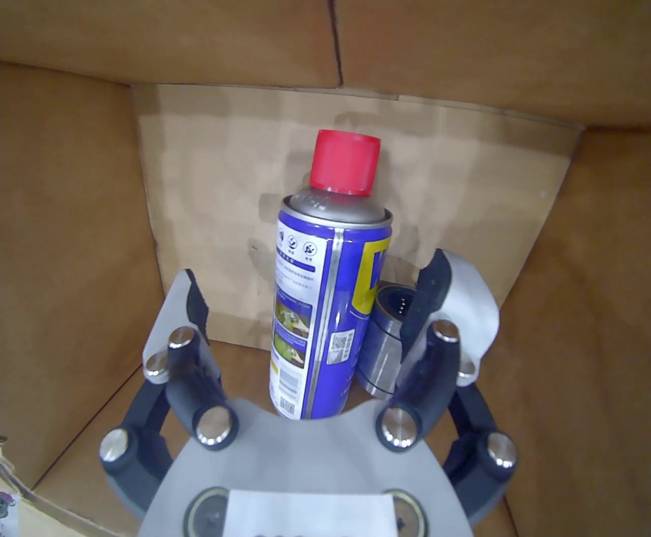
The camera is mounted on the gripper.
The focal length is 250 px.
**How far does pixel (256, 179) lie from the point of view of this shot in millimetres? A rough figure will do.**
168

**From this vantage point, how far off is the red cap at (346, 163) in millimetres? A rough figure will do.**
107

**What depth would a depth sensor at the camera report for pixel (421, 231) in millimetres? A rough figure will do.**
165

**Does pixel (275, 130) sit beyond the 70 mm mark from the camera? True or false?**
true

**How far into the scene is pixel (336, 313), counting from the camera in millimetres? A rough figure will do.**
122

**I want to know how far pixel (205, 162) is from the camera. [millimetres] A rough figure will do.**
168

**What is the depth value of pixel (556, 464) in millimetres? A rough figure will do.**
108

